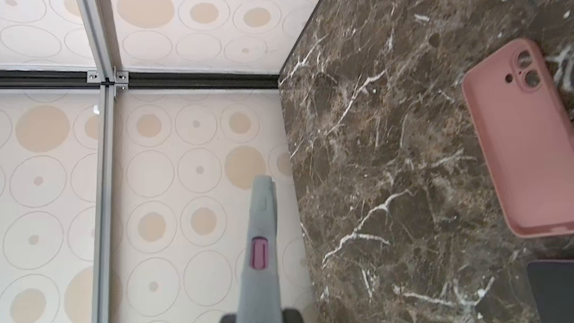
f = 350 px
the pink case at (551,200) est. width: 7.3 centimeters
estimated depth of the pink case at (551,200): 27.9 centimeters
